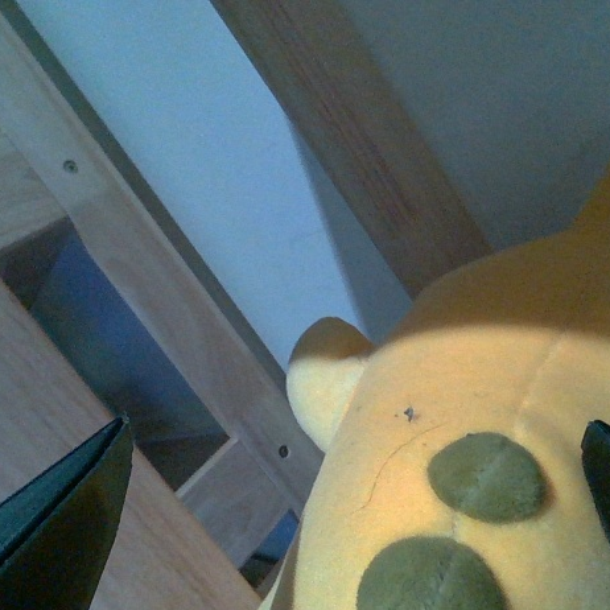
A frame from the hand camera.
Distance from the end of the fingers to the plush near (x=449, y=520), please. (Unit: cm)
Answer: About 2.2 cm
